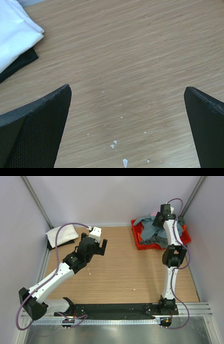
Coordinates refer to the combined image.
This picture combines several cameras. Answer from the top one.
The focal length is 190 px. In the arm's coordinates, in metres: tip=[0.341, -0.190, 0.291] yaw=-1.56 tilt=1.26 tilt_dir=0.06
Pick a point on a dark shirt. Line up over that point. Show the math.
Dark shirt: at (12, 68)
Spot straight below the gripper: (149, 123)
Error right in the image ≈ -0.336 m
Error up in the image ≈ 0.133 m
Image right, in the arm's axes = (cos(yaw), sin(yaw)) = (cos(-1.56), sin(-1.56)) = (0.011, -1.000)
Image up, in the arm's axes = (-sin(yaw), cos(yaw)) = (1.000, 0.011)
Move = error right × image right + error up × image up = -0.336 × (0.011, -1.000) + 0.133 × (1.000, 0.011) = (0.129, 0.337) m
Target = tip + move = (0.341, -0.190) + (0.129, 0.337) = (0.470, 0.147) m
Length of the move = √(0.129² + 0.337²) = 0.361 m
Lined up before the move (within 0.02 m)? 0.361 ≥ 0.02, so no
